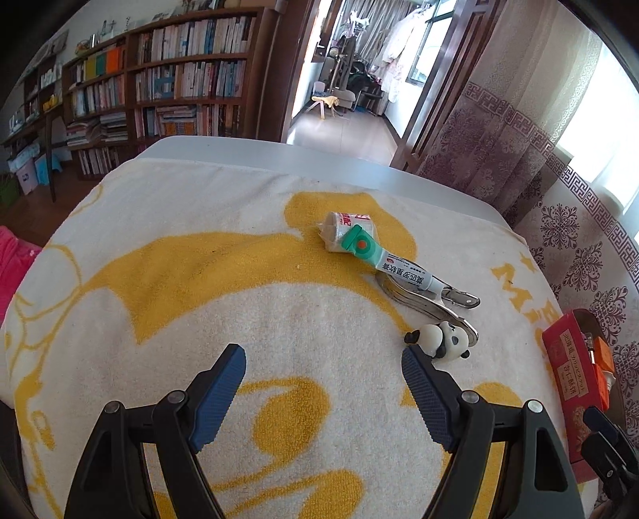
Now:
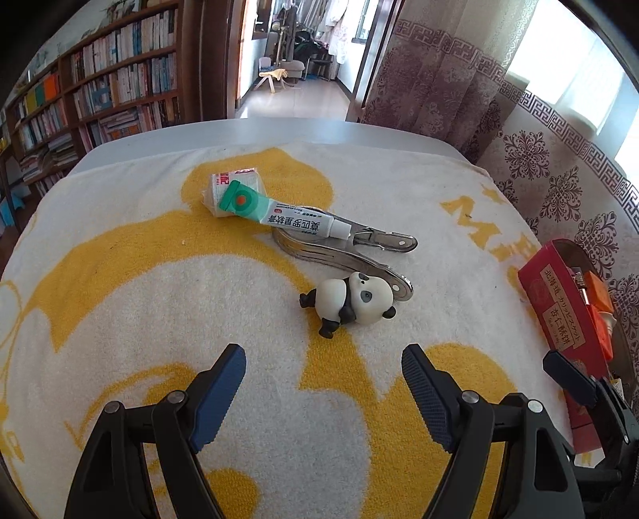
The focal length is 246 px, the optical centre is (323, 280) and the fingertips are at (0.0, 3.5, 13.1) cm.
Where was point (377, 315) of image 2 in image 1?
[457, 355]
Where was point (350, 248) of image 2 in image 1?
[439, 301]
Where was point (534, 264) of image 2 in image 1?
[555, 328]
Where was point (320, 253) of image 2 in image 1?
[417, 301]
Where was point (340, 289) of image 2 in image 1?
[439, 333]
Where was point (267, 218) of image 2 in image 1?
[381, 265]
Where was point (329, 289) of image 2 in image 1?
[431, 331]
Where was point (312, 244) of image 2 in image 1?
[413, 293]
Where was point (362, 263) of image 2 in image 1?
[445, 314]
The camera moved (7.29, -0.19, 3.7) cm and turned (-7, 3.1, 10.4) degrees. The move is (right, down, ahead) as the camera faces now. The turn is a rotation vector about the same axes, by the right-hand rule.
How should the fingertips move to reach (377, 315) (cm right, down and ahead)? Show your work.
In image 1: (457, 355)
Lens distortion: too large to triangulate
Depth: about 13.9 cm
Right of the camera: about 3.2 cm
Down from the camera: about 2.0 cm
Offset = (right, down, depth) - fingertips = (3.2, 2.0, 13.9) - (0.0, 3.5, 13.1) = (3.2, -1.5, 0.8) cm
Would the fingertips close on that exact spot? maybe
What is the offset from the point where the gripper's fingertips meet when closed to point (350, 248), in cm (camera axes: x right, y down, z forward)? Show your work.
In image 1: (439, 301)
Lens distortion: too large to triangulate
Depth: about 16.7 cm
Right of the camera = (x - centre x) * depth / focal length = (350 - 323) * 16.7 / 246 = 1.8 cm
Down from the camera = (y - centre y) * depth / focal length = (248 - 280) * 16.7 / 246 = -2.2 cm
Offset = (right, down, depth) - fingertips = (1.8, -2.2, 16.7) - (0.0, 3.5, 13.1) = (1.8, -5.7, 3.6) cm
Would the fingertips close on that exact spot? no
